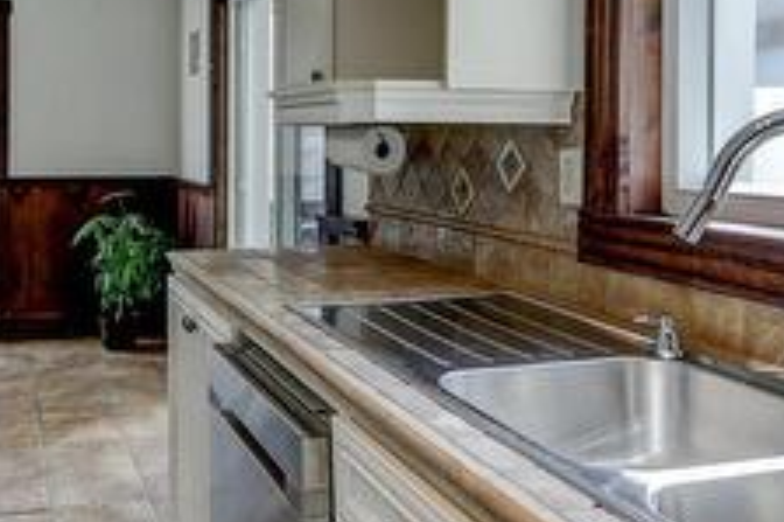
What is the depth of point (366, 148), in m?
2.805
